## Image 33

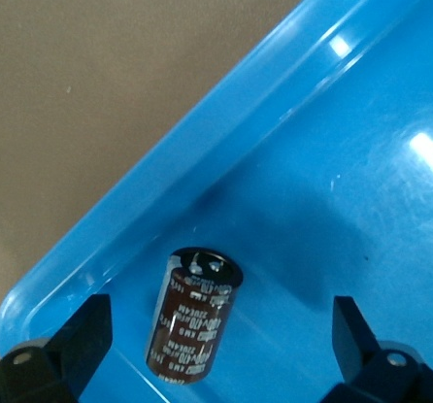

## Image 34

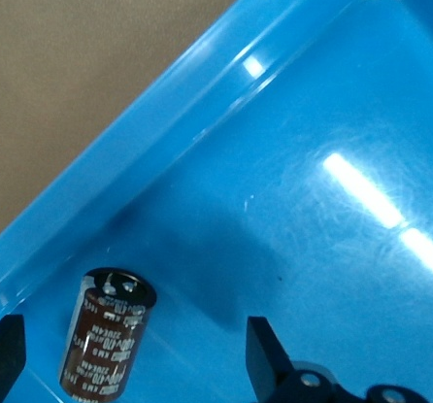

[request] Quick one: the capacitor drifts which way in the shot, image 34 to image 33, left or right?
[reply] Right
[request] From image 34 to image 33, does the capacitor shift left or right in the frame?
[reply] Right
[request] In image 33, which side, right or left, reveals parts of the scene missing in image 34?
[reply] Left
